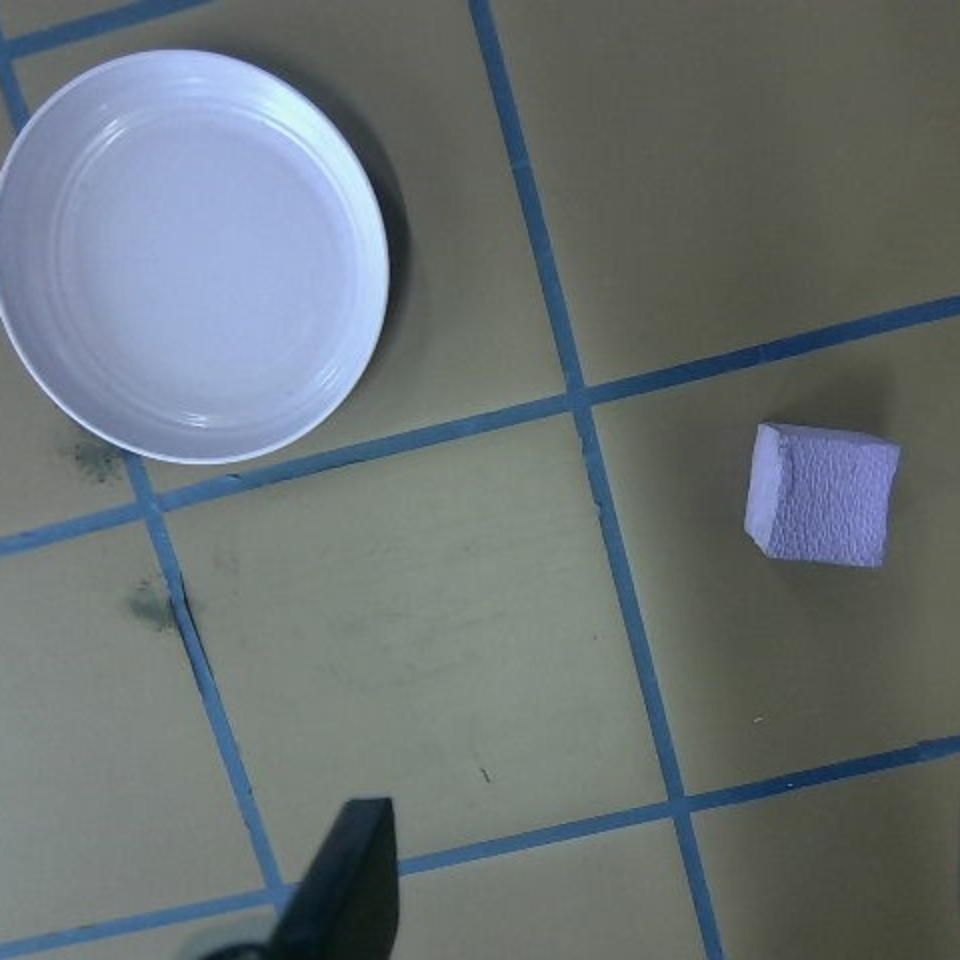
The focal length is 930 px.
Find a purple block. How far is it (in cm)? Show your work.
Position in the image: (819, 481)
Endpoints: (813, 559), (829, 430)
Span in pixels = sqrt((829 - 813)**2 + (559 - 430)**2) = 130 px
Real span ~ 6.1 cm
Depth = focal length * real span / span in pixels = 930 * 6.1 / 130 = 43.6 cm
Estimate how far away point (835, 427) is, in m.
0.487
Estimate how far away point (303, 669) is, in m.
0.515
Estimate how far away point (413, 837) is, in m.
0.532
